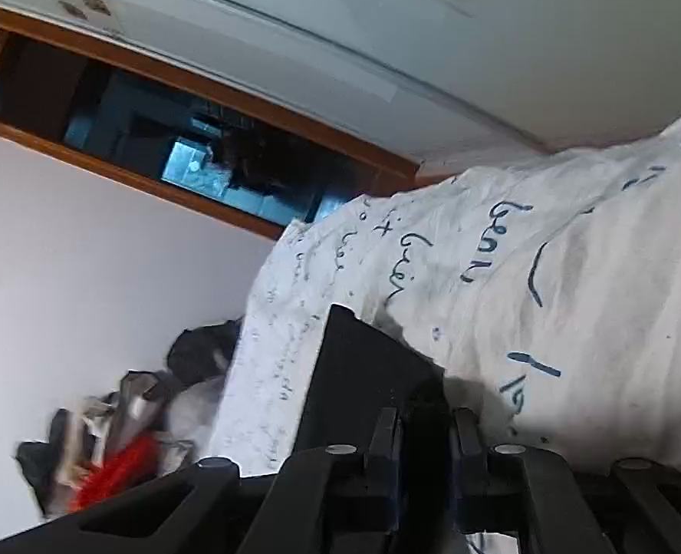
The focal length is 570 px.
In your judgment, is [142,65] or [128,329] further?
[128,329]

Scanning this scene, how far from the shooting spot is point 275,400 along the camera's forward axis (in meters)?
0.40

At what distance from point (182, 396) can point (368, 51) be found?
1862 mm

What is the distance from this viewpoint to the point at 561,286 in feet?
0.36

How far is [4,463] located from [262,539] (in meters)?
3.11

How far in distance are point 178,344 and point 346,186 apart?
131.9 centimetres

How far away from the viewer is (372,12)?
615mm

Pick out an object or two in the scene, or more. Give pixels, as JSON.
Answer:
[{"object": "black pants", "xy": [368, 380]}]

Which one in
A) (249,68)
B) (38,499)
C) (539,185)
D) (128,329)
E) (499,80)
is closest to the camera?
(539,185)

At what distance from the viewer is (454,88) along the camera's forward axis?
2.546ft

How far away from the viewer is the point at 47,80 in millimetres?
2819

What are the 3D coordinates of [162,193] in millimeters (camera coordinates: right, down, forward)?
(-817, -375, 2525)

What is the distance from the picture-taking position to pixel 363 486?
8.9 centimetres

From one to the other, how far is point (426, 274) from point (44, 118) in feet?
10.10

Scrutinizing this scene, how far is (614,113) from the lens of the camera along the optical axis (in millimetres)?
606

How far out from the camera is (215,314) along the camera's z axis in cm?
262.7

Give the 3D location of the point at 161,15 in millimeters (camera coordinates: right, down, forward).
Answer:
(-349, -483, 970)

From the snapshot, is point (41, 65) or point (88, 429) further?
point (41, 65)
